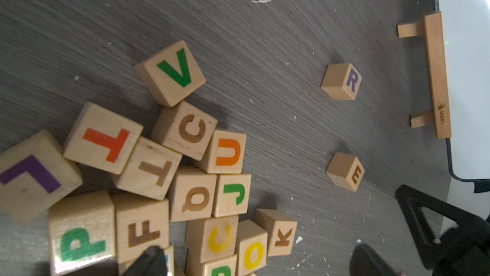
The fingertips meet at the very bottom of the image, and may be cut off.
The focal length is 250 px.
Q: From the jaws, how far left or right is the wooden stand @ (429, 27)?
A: 10 in to the right
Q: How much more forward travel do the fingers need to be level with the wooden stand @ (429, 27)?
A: 13 in
